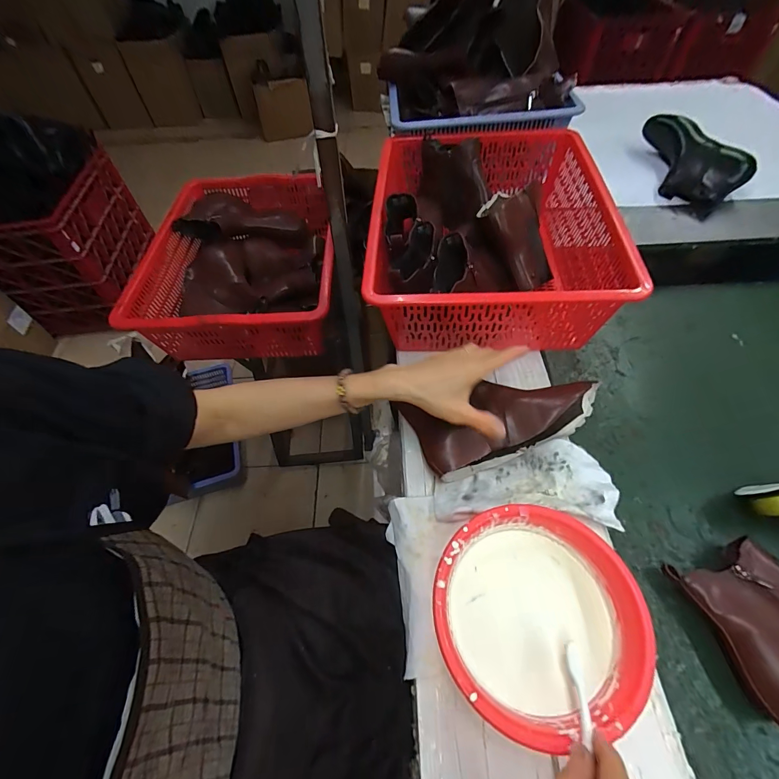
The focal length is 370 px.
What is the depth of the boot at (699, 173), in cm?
84.4
